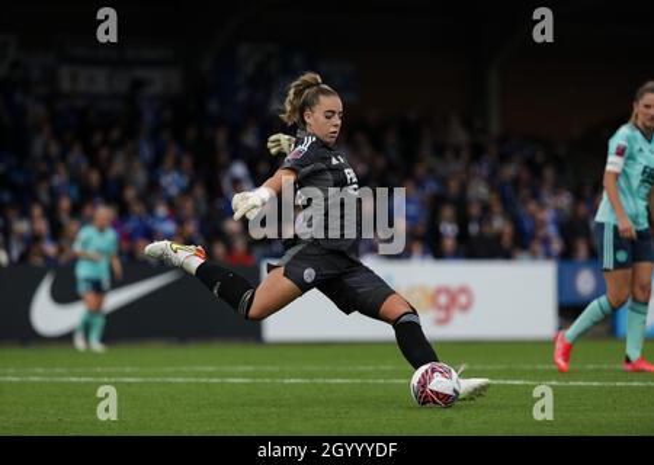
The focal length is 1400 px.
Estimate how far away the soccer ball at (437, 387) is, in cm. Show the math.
Endpoints: (409, 384), (459, 384)
Physical size ~ 31.1 cm
Size in pixels = 459 - 409 = 50 px
Distance = focal length * physical size / size in pixels = 1400 * 31.1 / 50 = 870.8 cm
